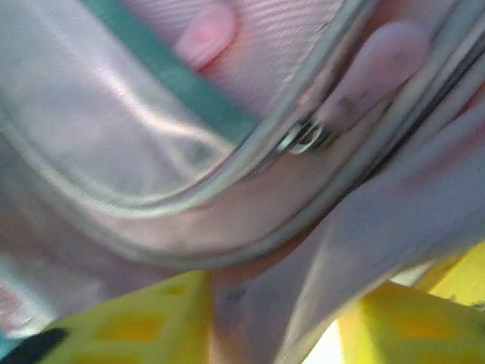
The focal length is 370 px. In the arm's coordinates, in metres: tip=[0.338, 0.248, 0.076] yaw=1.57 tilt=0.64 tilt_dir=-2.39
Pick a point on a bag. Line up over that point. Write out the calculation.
Bag: at (126, 168)
Going straight down, the gripper lands at: (280, 285)
Offset right in the image ≈ -0.061 m
Offset up in the image ≈ 0.030 m
Image right, in the arm's axes = (cos(yaw), sin(yaw)) = (cos(1.57), sin(1.57)) = (0.001, 1.000)
Image up, in the arm's axes = (-sin(yaw), cos(yaw)) = (-1.000, 0.001)
Move = offset right × image right + offset up × image up = -0.061 × (0.001, 1.000) + 0.030 × (-1.000, 0.001) = (-0.030, -0.061) m
New position = tip + move = (0.338, 0.248) + (-0.030, -0.061) = (0.308, 0.187) m
Length of the move = √((-0.030)² + (-0.061)²) = 0.068 m
Already lined up (within 0.02 m)? 0.068 ≥ 0.02, so no
